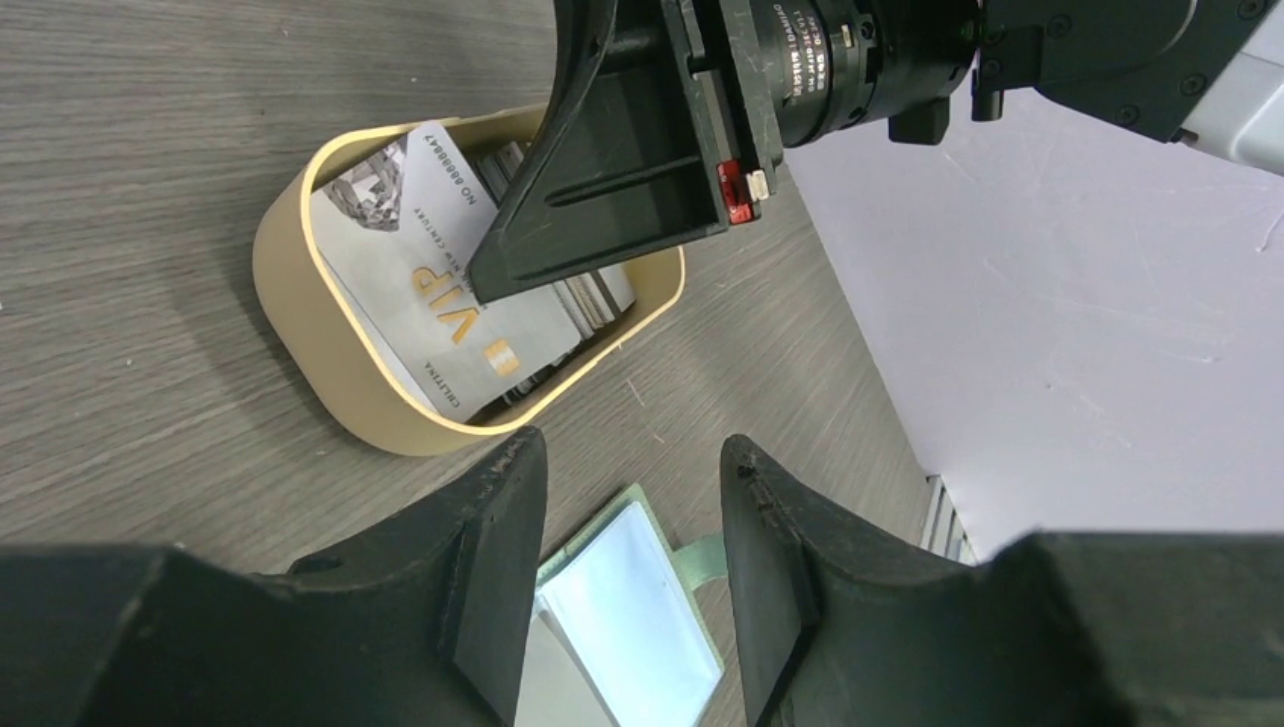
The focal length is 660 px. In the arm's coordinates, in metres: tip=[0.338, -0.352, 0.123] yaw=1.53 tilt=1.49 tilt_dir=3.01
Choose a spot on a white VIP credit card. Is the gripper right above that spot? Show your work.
White VIP credit card: pixel (403, 212)
Where the gripper would land: (387, 542)
Gap right in the picture ~ -0.040 m, after correcting for the viewing angle (in raw pixels, the point is right of the landing spot)
Gap up in the picture ~ 0.086 m
Picture right, in the arm's axes = (cos(yaw), sin(yaw)) = (cos(1.53), sin(1.53)) = (0.041, 0.999)
Picture up, in the arm's axes = (-sin(yaw), cos(yaw)) = (-0.999, 0.041)
Move = gap right * picture right + gap up * picture up = -0.040 * (0.041, 0.999) + 0.086 * (-0.999, 0.041) = (-0.088, -0.036) m
Goal = tip + move = (0.338, -0.352) + (-0.088, -0.036) = (0.250, -0.388) m
Distance to move = sqrt((-0.088)**2 + (-0.036)**2) = 0.095 m
Lined up (within 0.02 m)? 0.095 >= 0.02, so no
